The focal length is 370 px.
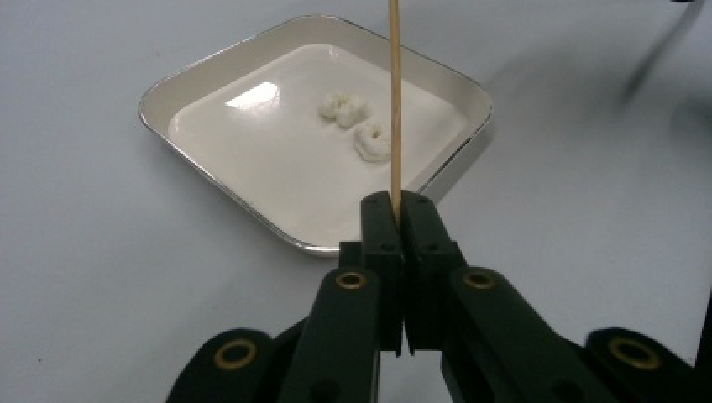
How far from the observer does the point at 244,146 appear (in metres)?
0.20

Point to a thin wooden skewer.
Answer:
(395,101)

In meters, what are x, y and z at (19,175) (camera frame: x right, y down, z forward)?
(-0.163, -0.013, 0.175)

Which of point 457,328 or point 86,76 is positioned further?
point 86,76

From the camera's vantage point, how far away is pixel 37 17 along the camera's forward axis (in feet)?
0.86

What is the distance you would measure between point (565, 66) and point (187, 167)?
0.27 meters

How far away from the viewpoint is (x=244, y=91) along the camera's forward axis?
0.731 feet

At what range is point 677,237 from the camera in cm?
17.8

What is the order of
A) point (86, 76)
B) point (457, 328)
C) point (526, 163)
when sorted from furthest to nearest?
point (86, 76)
point (526, 163)
point (457, 328)

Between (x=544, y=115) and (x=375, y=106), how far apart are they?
10.9 centimetres

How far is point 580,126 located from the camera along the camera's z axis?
227 mm

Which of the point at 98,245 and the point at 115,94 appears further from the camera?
the point at 115,94

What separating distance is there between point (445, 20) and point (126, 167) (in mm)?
262

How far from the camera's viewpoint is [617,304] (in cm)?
15.4

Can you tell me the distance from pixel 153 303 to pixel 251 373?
11.1 cm

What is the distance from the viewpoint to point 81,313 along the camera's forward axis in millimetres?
137

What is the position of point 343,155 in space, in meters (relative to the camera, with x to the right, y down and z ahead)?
(-0.007, -0.025, 0.195)

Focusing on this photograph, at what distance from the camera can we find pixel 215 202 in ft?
0.57
